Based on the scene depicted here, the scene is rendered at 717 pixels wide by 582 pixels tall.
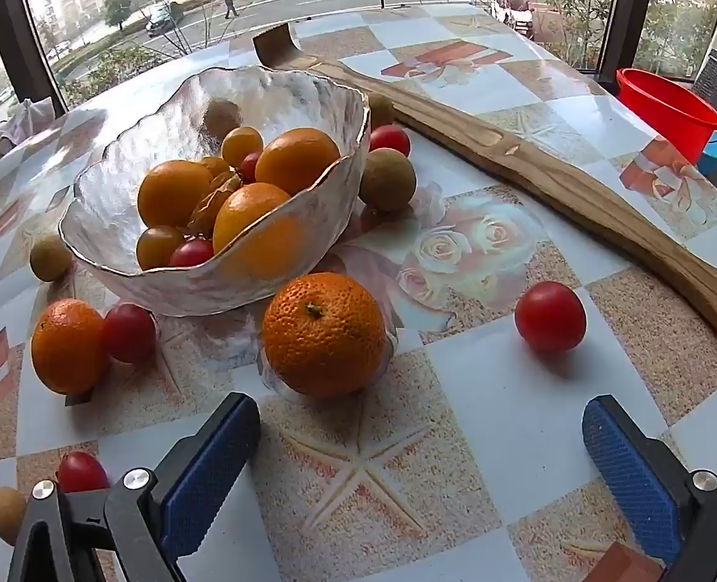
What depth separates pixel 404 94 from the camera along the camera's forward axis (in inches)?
8.07

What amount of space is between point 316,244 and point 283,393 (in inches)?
1.94

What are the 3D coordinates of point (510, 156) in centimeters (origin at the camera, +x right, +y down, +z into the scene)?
(6.9, -6.2, 16.0)

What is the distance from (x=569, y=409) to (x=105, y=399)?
0.171m

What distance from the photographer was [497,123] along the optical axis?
19.4 centimetres

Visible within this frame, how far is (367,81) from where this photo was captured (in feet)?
0.727

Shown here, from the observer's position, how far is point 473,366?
11.9 centimetres

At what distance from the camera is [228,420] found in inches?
3.88

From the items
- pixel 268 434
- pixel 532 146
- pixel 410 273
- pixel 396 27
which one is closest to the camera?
pixel 268 434

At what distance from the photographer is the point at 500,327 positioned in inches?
4.93

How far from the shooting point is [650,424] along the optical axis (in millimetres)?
95

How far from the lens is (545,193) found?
146mm

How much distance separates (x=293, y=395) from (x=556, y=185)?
5.30 inches

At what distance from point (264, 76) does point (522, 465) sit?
194mm

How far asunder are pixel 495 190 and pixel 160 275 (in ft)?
0.460

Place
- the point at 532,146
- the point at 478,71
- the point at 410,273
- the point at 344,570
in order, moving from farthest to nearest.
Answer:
the point at 478,71 → the point at 532,146 → the point at 410,273 → the point at 344,570

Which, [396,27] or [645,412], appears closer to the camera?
[645,412]

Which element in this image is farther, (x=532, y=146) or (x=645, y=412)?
(x=532, y=146)

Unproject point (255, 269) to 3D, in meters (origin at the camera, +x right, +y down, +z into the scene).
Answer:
(-0.030, -0.006, 0.111)

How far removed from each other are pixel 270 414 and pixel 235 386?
0.017 meters

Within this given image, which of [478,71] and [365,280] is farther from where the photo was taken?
[478,71]

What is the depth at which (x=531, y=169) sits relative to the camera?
0.154 m

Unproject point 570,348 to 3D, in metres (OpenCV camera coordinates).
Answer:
(0.067, 0.019, 0.109)
